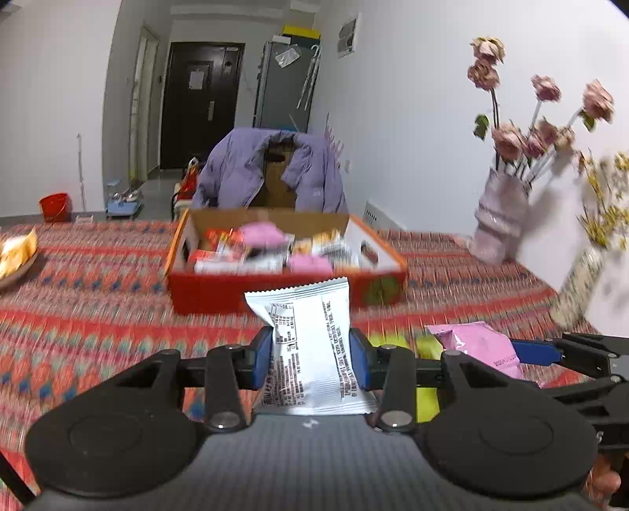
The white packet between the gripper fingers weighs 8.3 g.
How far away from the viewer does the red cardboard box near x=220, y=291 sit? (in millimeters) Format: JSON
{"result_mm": 342}
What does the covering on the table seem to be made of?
Woven fabric
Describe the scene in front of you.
My gripper is in the foreground with a white printed packet between its fingers, above a table with a patterned red cloth. An open box of assorted packets sits on the table, with flowers in vases to the right. Behind the table are a chair with a purple jacket over it, white walls and a dark door.
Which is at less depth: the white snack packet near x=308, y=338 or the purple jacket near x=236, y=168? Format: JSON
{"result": "white snack packet"}
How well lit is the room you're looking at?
Bright and evenly lit
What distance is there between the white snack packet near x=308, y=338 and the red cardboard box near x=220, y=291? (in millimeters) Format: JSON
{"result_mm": 222}
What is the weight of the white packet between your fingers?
8.3 g
